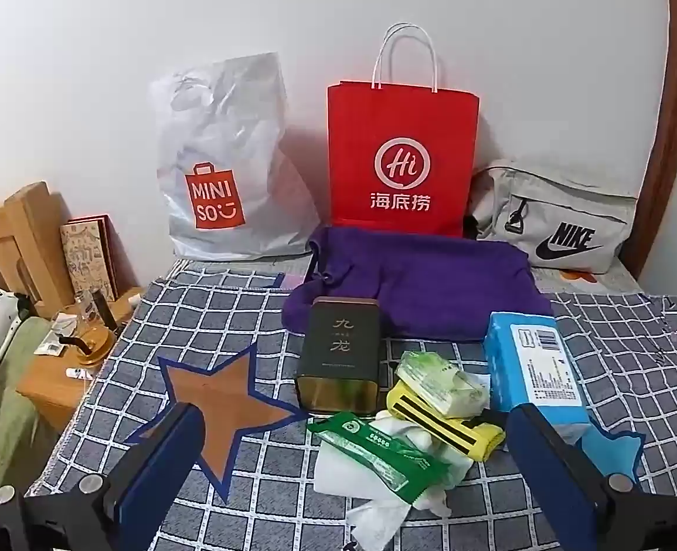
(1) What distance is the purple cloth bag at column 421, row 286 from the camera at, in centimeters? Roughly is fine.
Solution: Somewhere near 53 cm.
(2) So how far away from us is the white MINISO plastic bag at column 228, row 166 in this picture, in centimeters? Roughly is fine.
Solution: 46 cm, roughly.
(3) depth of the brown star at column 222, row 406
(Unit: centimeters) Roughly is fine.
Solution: The depth is 36 cm.
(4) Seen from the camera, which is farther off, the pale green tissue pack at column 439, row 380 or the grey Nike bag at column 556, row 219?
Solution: That would be the grey Nike bag.
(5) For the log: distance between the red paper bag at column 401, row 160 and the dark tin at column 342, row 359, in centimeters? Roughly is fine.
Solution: It comes to 34 cm.
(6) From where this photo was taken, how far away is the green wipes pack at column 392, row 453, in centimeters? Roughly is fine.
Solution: The depth is 26 cm.
